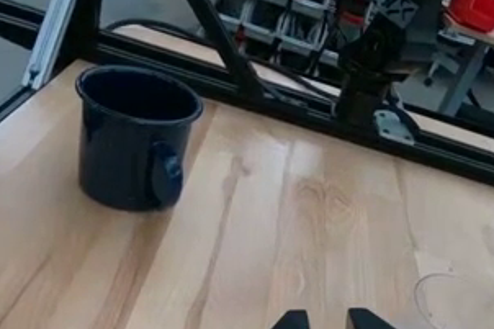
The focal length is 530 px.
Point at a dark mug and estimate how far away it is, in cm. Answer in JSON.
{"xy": [149, 136], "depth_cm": 40.0}
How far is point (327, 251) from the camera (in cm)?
48.3
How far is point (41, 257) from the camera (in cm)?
37.6
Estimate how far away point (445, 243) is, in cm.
55.7
